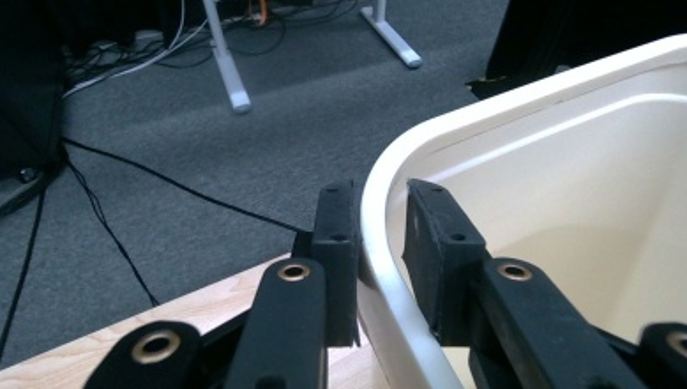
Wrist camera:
Distance of the surface at 315,315 from the lens? (in cm) Round it. Say it as you would aloud. six centimetres
the depth at the surface at 165,112? (in cm) Round it. Say it as you would aloud. one hundred forty-six centimetres
So how far away from us is the surface at 313,106 in this picture? (in cm) Round it. Say it as you would aloud. one hundred forty-eight centimetres
